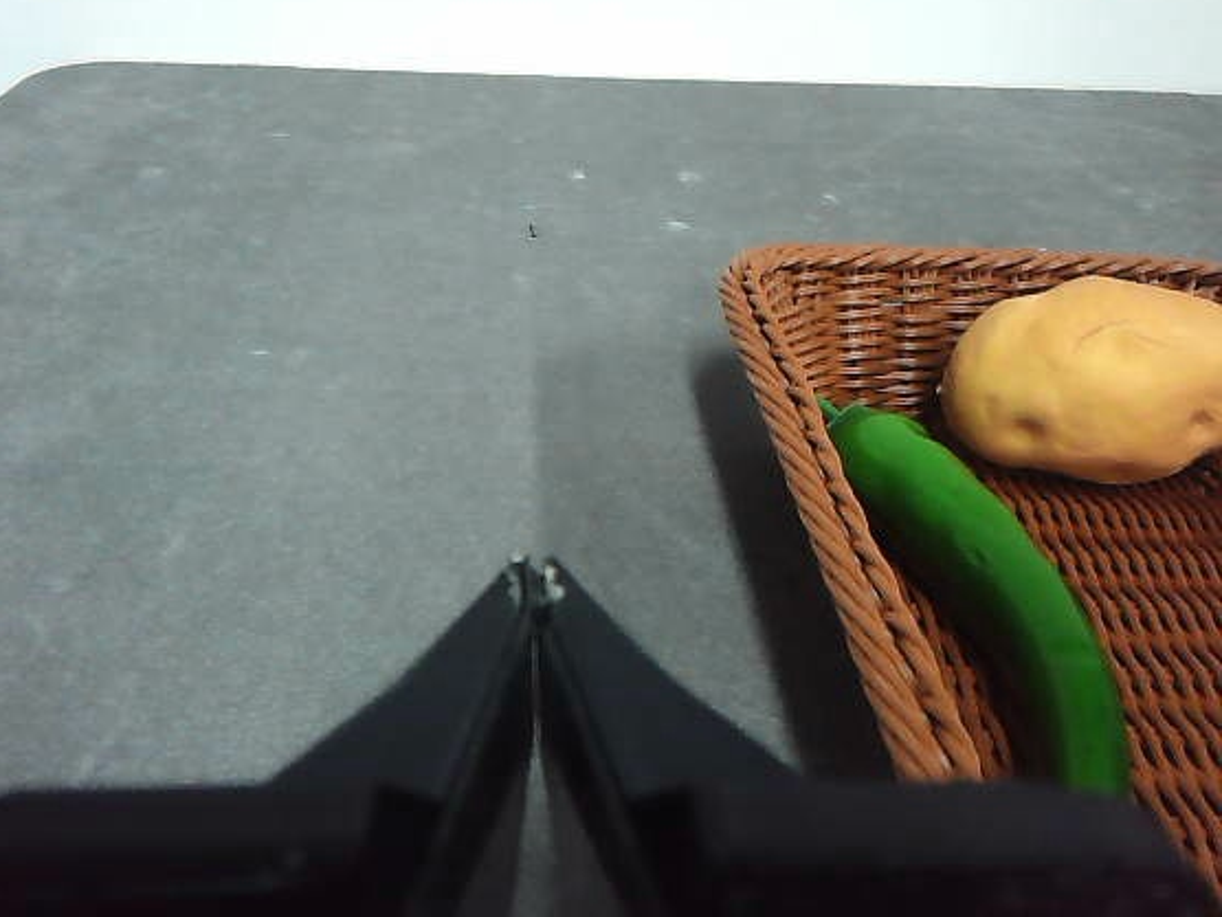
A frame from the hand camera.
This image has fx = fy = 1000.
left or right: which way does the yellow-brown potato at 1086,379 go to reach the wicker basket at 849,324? Left
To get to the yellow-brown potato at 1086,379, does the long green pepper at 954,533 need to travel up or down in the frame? Up
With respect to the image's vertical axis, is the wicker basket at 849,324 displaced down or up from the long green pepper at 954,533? Up
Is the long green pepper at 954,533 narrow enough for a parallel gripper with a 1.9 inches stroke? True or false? True
